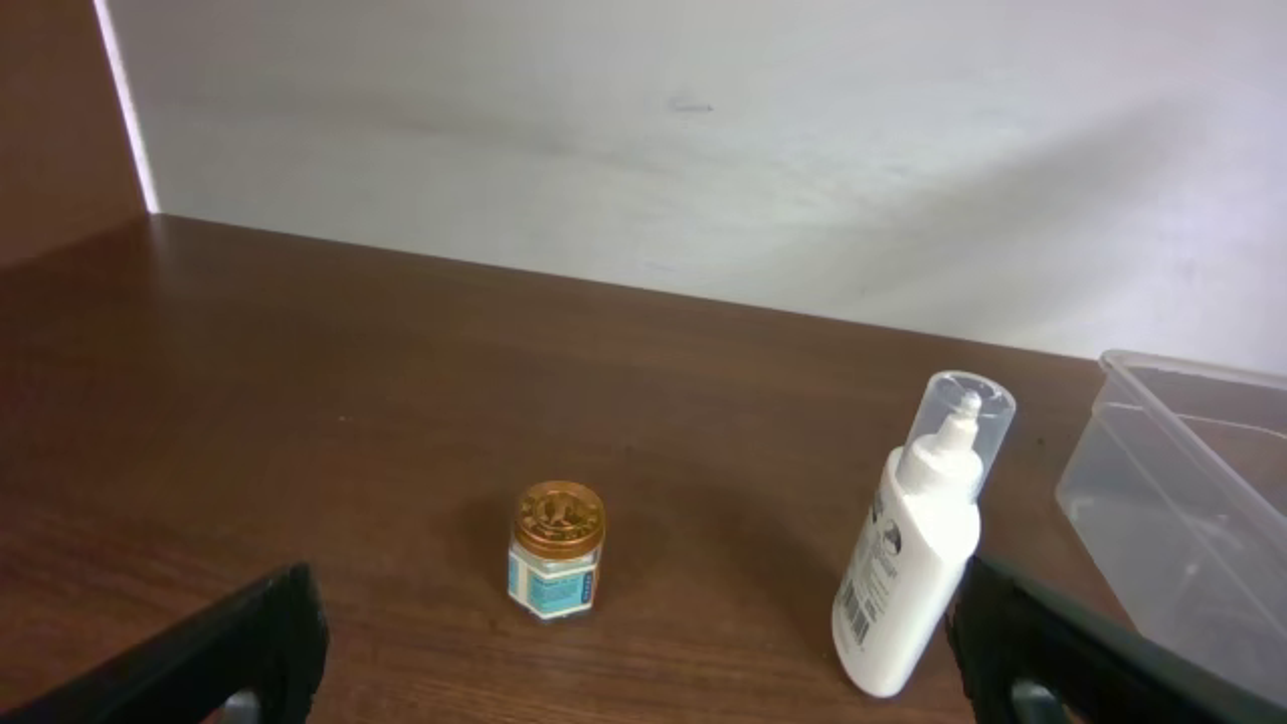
If this photo were flipped vertically, top to bottom, would the bottle at (917,541) be on the right or left side of the jar at (560,521)? right
Passing an item from the spot of the bottle at (917,541) to the spot of the jar at (560,521), which image direction does it move: right or left? left
